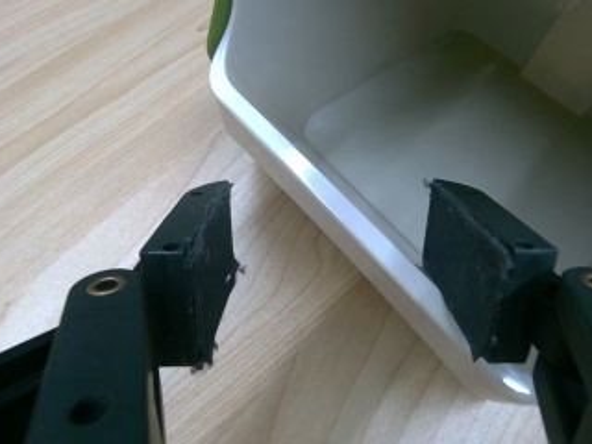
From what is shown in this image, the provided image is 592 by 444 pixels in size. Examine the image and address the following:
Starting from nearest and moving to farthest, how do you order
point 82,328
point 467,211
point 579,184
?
1. point 82,328
2. point 467,211
3. point 579,184

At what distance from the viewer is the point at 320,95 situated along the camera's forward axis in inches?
7.41

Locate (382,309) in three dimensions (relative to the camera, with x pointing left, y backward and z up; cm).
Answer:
(-3.4, -15.6, -3.4)

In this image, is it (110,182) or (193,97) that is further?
(193,97)

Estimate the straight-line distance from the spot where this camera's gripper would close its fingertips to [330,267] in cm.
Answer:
5.5

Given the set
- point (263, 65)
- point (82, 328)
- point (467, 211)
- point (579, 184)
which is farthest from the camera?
point (579, 184)

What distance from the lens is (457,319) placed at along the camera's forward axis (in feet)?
0.293

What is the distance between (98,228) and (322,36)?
124mm

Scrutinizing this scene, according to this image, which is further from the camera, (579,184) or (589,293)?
(579,184)

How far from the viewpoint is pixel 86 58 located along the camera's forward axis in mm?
215

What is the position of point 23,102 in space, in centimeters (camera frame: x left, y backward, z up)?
(13.6, -20.1, 6.0)

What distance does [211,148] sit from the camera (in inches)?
7.46

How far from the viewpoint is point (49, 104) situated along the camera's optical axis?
20.1 centimetres

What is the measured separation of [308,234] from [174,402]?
0.081 meters

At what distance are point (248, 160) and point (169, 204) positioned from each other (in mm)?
41

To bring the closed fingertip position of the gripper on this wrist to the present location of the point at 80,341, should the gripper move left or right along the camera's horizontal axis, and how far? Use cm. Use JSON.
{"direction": "left", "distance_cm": 4.4}

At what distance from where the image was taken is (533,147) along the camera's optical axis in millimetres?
186

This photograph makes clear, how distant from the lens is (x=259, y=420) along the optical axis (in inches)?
5.48

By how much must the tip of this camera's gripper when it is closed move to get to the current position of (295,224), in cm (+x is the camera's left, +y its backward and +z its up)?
(1.2, -6.1, 0.1)

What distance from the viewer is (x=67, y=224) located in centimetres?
17.2

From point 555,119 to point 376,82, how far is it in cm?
8.9

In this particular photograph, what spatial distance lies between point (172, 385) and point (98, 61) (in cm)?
17.0

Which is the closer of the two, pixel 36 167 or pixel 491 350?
pixel 491 350

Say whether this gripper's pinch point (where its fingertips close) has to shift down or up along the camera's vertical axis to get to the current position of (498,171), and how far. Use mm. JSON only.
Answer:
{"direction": "up", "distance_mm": 25}

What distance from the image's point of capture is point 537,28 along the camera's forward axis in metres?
0.190

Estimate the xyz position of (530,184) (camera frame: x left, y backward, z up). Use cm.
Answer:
(-10.5, -17.7, 1.7)
